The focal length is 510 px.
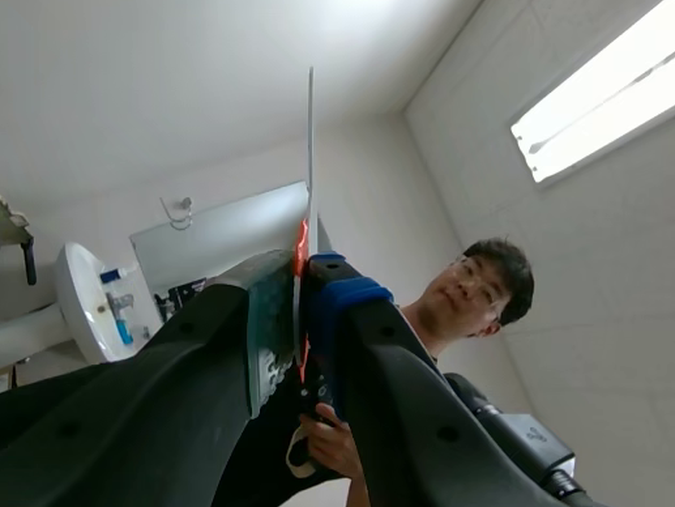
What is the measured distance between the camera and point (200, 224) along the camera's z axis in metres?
2.407

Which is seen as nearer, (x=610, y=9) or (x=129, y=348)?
(x=610, y=9)

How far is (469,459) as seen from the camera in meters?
0.061

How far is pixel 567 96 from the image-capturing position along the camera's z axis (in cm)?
156.6

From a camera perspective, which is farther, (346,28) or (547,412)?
(547,412)

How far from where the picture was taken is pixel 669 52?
4.037 ft

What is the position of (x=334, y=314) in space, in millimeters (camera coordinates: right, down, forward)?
(0, 12, 99)

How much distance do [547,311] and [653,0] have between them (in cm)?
119.4

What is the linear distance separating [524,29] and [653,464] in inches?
62.71

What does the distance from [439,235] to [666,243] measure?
1.177m

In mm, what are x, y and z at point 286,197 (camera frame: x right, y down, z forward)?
(-244, -266, 2470)

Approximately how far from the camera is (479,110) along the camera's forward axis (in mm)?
1981

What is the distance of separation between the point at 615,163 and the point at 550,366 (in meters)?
1.016

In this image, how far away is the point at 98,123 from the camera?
1.720 meters

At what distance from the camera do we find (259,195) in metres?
2.396

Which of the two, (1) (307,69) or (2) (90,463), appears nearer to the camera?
(2) (90,463)

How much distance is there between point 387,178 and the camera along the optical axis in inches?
98.18

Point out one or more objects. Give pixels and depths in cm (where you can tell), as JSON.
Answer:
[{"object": "thin white paddle", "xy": [311, 143]}, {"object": "person", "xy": [486, 293], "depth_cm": 94.4}]
